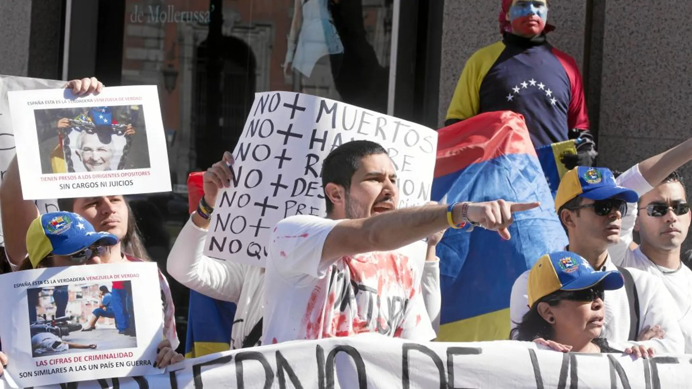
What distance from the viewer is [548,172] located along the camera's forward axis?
36.8 feet

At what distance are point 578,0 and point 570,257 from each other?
554cm

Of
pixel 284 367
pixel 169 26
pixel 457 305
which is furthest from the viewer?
pixel 169 26

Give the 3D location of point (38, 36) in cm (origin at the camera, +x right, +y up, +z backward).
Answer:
(-205, 105, -1478)

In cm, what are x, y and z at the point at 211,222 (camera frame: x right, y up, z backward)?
(-53, -11, -873)

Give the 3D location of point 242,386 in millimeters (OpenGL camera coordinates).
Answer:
(-332, -620, -7121)

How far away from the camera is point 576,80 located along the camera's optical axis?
39.3 ft

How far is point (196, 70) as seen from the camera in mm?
15086

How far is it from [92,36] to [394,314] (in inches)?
311

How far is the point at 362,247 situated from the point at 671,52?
261 inches

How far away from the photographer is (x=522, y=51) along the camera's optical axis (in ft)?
39.0

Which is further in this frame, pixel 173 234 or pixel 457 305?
pixel 173 234

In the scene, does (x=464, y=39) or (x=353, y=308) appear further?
(x=464, y=39)

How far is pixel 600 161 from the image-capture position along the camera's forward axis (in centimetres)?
1312

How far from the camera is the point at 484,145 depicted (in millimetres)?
10797

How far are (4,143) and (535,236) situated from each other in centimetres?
249

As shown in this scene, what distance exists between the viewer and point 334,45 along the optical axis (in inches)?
568

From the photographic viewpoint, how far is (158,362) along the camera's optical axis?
22.8ft

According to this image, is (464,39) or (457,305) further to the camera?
(464,39)

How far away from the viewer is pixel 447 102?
44.9 feet

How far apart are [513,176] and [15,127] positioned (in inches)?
134

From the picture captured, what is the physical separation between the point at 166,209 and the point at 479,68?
140 inches

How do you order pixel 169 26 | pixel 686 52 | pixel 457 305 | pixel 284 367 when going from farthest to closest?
pixel 169 26 > pixel 686 52 > pixel 457 305 > pixel 284 367
